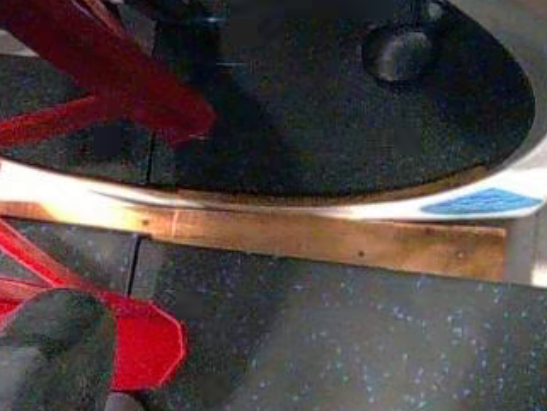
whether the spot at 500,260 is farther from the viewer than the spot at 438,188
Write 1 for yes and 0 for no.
1
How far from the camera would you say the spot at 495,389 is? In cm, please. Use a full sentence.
As far as I can tell, the spot at 495,389 is 57.9 cm from the camera.
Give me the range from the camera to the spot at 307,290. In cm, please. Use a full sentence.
The spot at 307,290 has a depth from the camera of 62.4 cm.
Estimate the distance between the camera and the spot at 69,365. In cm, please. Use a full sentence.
Seen from the camera, the spot at 69,365 lies at a depth of 7.5 cm.
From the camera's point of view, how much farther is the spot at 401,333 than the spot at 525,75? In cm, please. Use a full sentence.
How much farther the spot at 401,333 is than the spot at 525,75 from the camera: 31.8 cm.
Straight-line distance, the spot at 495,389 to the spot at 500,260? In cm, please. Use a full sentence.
Going straight from the spot at 495,389 to the spot at 500,260 covers 13.0 cm.
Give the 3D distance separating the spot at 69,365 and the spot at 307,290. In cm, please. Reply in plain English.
Straight-line distance, the spot at 69,365 to the spot at 307,290: 55.6 cm.
